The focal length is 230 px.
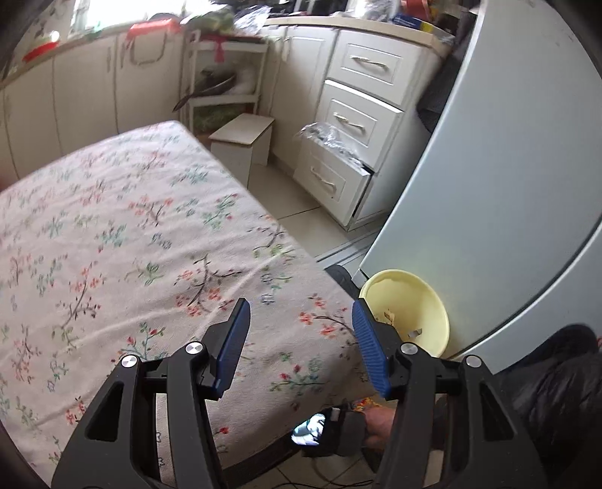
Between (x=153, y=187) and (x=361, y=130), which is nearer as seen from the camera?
(x=153, y=187)

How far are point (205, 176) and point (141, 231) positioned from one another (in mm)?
109

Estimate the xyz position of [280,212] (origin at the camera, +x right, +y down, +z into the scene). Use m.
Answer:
(-0.076, -0.127, 0.911)

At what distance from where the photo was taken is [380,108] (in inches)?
22.56

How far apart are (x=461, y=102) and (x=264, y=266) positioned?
45.0 cm

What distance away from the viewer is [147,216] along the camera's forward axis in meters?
0.198

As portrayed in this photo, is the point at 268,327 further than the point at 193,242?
No

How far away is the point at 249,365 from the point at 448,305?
50.8 cm

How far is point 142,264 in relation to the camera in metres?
0.162

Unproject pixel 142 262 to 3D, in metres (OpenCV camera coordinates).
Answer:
(-0.132, 0.015, 0.163)

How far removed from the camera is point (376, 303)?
1.630 feet

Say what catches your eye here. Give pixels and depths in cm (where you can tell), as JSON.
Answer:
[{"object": "light grey appliance door", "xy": [497, 195]}, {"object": "pale yellow round plastic bin", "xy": [433, 301], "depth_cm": 43.7}]

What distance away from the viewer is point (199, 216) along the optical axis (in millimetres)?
213

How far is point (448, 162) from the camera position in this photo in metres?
0.367

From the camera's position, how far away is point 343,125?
70.6 cm

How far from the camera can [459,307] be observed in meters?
0.430

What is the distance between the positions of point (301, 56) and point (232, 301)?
974 millimetres

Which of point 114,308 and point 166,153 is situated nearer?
point 114,308
